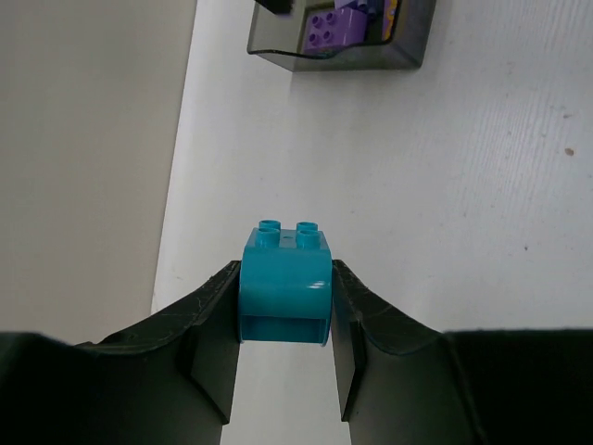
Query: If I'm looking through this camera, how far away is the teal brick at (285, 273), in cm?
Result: 12.1
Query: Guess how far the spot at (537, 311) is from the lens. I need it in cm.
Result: 25.2
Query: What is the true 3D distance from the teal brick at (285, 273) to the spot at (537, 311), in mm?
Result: 221
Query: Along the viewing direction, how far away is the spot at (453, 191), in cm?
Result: 29.0
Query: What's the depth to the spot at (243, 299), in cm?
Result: 11.9
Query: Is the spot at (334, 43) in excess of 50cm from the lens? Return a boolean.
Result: false
